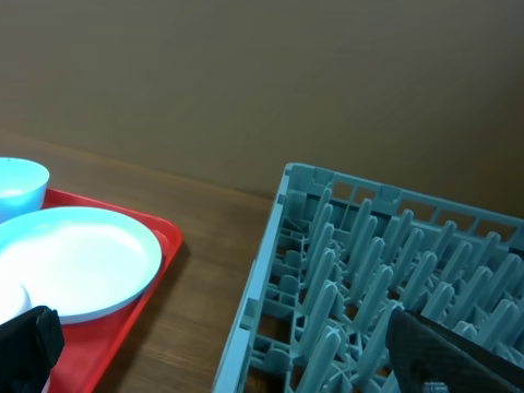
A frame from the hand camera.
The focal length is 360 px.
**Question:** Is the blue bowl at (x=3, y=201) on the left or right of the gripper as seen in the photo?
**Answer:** left

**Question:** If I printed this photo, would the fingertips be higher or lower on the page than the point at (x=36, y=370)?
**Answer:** higher

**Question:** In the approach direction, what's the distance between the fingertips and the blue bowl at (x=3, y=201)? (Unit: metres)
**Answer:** 0.282

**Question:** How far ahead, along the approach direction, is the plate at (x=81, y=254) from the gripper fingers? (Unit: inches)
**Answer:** 10.2

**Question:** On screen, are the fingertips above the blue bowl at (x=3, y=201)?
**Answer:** no

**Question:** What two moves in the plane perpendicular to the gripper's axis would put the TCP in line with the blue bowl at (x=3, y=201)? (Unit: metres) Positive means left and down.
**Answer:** [0.250, 0.099]

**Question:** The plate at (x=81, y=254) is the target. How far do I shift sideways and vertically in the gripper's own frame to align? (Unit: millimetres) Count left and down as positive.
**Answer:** [162, 153]

